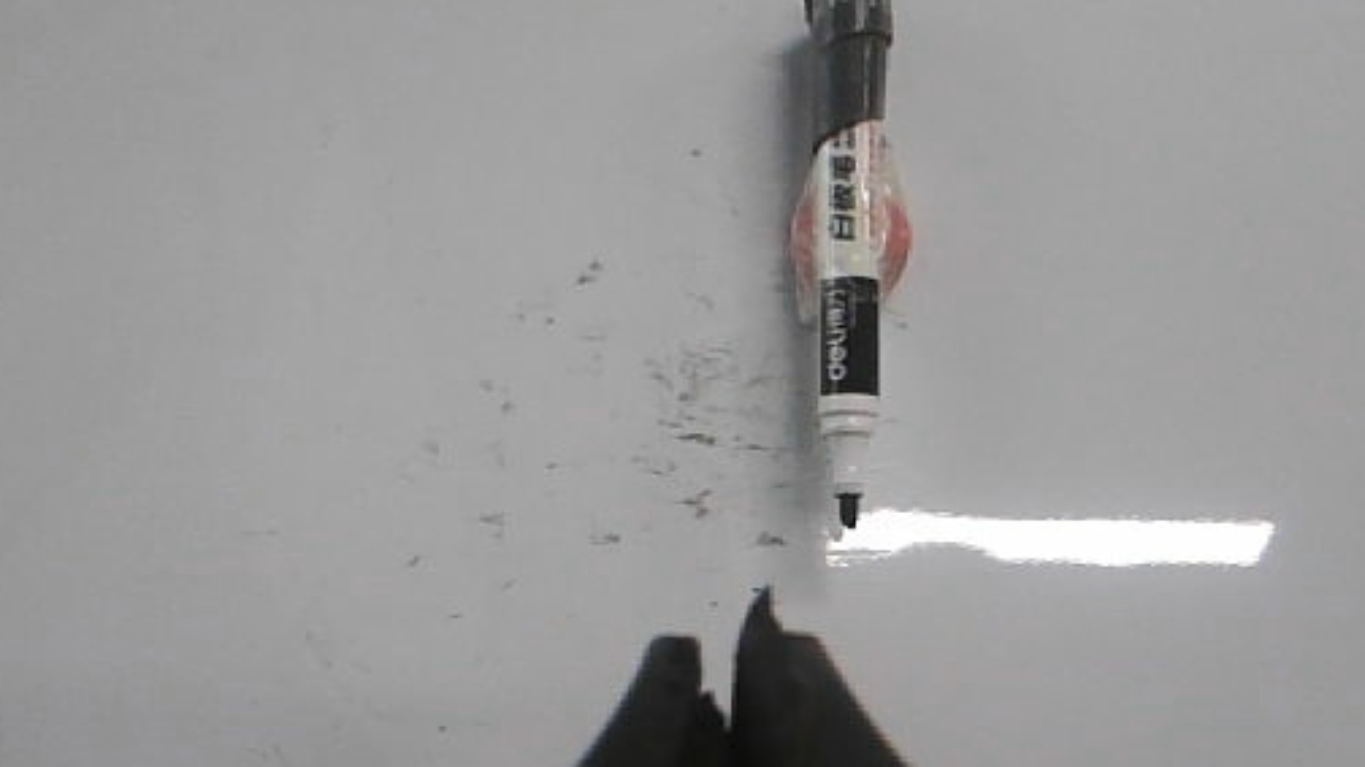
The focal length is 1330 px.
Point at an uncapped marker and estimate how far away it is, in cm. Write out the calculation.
Location: (849, 245)
Endpoints: (789, 246), (911, 246)
Size in the image = 911 - 789 = 122 px
Real size: about 3.0 cm
Distance from the camera = focal length * real size / size in the image = 1330 * 3.0 / 122 = 32.7 cm
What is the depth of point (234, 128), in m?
0.341
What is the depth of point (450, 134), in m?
0.341
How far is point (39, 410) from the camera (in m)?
0.332
